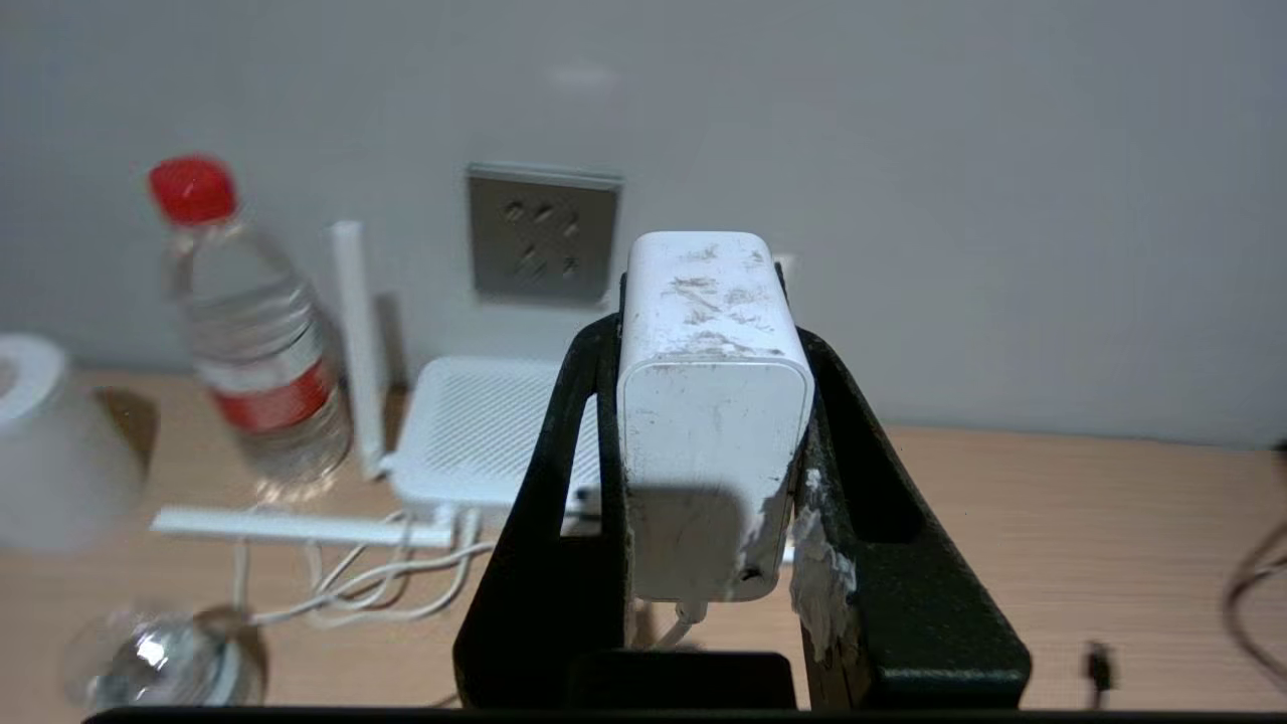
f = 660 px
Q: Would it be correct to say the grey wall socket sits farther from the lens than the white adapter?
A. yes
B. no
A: A
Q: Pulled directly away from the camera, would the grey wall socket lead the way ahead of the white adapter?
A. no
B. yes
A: B
